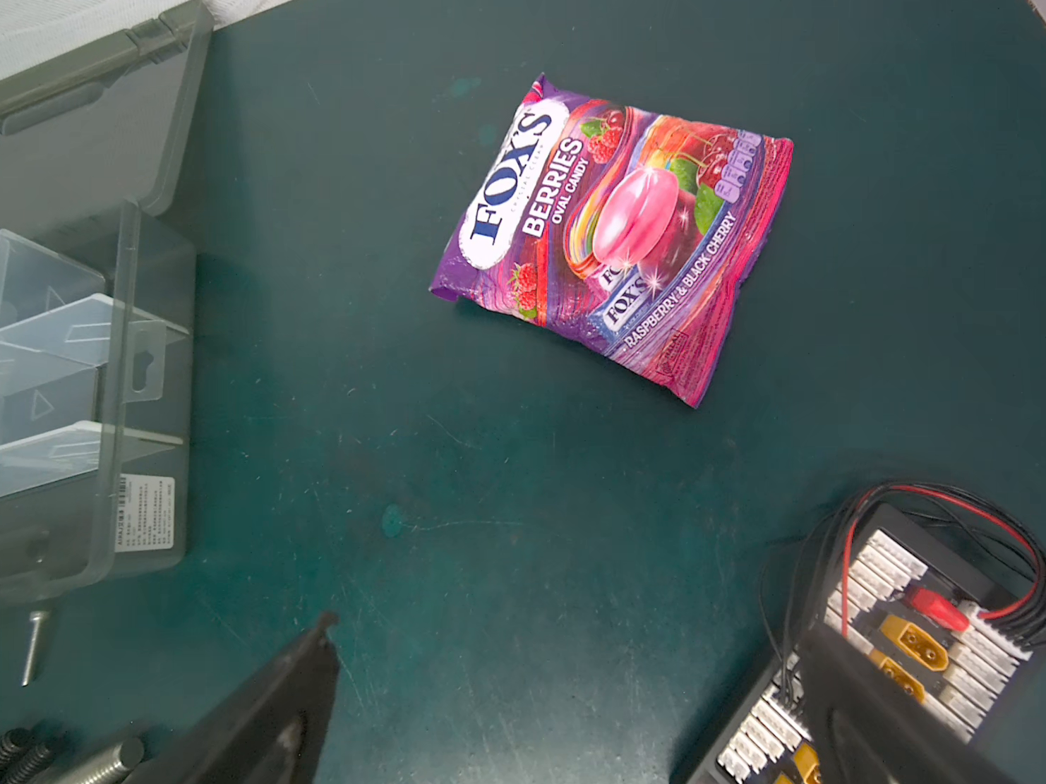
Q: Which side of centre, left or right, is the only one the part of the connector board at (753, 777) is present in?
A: right
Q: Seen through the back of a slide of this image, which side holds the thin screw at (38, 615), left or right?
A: right
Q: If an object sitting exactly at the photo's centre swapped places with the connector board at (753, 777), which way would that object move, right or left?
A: right
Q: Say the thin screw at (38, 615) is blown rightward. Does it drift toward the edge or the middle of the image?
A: the middle
